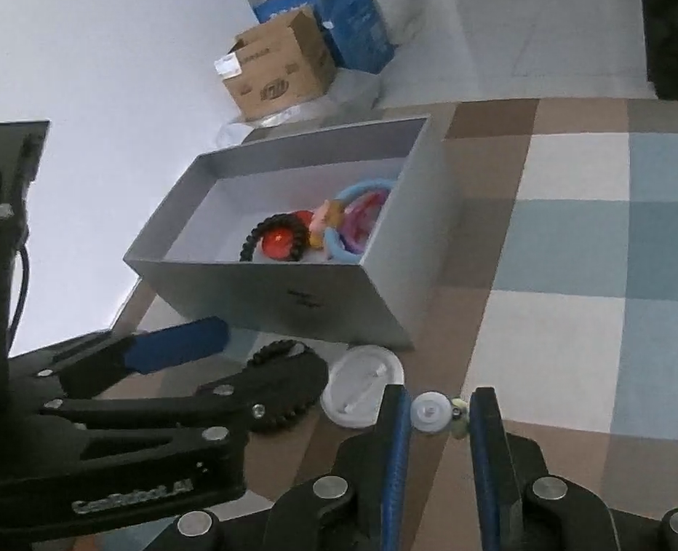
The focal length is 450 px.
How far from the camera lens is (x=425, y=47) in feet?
4.606

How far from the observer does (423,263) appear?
20.6 cm

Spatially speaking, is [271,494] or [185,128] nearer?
[271,494]

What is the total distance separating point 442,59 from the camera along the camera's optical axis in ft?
4.268

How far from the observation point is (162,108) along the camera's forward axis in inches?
43.02

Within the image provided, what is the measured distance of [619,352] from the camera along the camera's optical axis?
0.153m

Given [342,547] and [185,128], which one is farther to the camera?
[185,128]

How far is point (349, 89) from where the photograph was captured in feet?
3.872

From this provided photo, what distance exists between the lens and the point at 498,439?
89 millimetres

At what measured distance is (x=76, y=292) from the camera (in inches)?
38.58

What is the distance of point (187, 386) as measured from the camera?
261mm

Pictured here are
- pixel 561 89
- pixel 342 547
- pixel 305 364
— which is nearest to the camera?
pixel 342 547

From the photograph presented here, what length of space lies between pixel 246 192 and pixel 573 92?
0.965 meters

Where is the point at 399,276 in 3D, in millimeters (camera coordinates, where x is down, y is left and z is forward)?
(1, -25, 187)

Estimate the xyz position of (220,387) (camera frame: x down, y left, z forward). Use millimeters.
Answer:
(36, 40, 140)

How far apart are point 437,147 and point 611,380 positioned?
0.138 metres

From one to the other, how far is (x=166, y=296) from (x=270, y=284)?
0.115 m

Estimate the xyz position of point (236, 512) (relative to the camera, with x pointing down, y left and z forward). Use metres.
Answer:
(0.112, 0.055, 0.192)

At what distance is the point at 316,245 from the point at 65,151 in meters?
0.953

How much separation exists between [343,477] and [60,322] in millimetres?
1114

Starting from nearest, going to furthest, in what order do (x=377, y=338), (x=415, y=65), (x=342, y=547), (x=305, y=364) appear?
(x=342, y=547) → (x=305, y=364) → (x=377, y=338) → (x=415, y=65)

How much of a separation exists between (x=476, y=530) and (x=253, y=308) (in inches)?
5.98

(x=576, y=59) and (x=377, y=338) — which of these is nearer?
(x=377, y=338)
